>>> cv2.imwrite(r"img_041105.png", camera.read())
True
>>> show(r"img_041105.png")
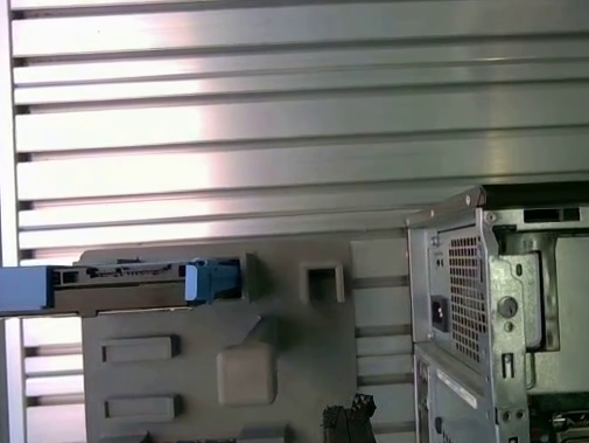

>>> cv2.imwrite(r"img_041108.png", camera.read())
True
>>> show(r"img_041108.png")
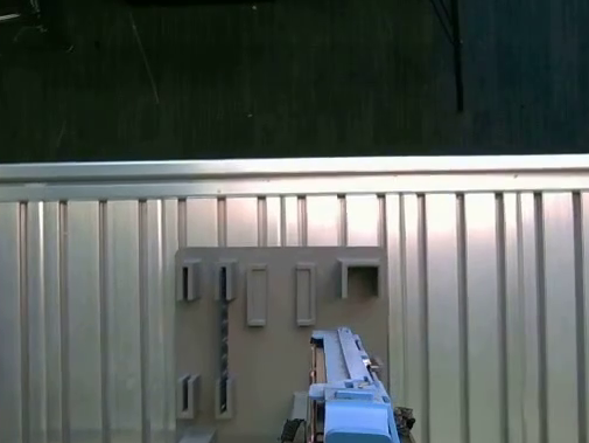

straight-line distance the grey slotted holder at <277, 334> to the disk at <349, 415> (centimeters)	32.7
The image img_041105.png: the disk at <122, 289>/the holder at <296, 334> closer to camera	disk
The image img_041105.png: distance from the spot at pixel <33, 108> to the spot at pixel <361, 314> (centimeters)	32.0
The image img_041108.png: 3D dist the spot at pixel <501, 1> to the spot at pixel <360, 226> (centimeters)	115.9
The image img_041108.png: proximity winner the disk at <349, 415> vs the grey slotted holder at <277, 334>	disk
